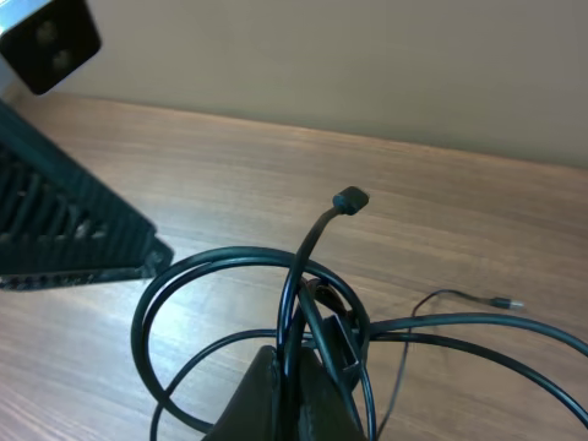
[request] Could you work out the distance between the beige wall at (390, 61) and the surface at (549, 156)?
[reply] 10.2in
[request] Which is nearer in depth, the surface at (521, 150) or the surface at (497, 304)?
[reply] the surface at (497, 304)
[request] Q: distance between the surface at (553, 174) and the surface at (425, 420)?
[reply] 14.3in
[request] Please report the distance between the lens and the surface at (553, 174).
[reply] 21.1in
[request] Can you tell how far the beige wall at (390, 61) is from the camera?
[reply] 20.1in
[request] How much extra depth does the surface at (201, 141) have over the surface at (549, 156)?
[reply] 5.0in
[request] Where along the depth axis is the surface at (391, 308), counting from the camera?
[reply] 18.7in
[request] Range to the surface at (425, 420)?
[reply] 16.1in
